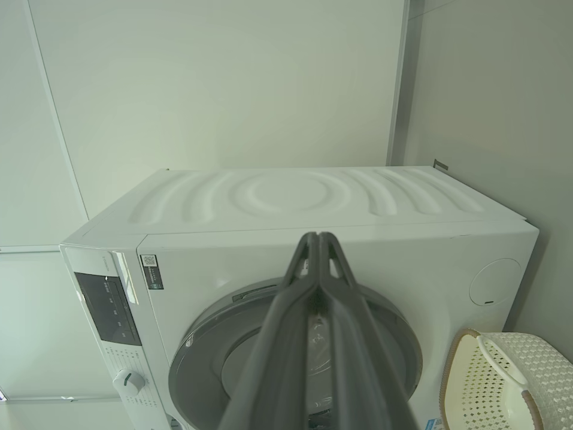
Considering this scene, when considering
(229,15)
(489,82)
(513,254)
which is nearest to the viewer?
(513,254)

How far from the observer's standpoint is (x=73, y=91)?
996 mm

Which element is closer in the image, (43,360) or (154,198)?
(154,198)

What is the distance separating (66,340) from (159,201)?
1.098 meters

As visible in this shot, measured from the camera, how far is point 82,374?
1.345 metres

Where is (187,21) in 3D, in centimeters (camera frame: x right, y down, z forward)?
(-30.0, -59.2, 94.8)

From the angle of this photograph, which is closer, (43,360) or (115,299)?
(115,299)

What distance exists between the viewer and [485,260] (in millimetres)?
499

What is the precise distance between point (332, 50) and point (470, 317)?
89.9cm

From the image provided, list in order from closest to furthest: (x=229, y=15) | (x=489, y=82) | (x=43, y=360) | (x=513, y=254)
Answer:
(x=513, y=254), (x=489, y=82), (x=229, y=15), (x=43, y=360)

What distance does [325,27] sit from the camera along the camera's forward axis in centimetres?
96.8

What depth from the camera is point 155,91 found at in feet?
3.304

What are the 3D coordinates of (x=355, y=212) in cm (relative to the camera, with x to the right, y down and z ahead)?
(14.3, -0.5, 58.9)

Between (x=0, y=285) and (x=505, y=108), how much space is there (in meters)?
1.793

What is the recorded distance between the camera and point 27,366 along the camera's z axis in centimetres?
131.8

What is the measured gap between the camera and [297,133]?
1073 mm

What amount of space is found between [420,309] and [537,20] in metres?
0.604

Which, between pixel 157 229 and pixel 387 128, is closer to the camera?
pixel 157 229

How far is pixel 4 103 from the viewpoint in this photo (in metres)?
0.995

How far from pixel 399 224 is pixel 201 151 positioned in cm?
78.6

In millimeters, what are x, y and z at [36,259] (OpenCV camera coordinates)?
(-958, 172, 1155)

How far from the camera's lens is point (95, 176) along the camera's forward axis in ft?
3.575

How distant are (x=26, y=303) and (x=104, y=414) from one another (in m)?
0.614
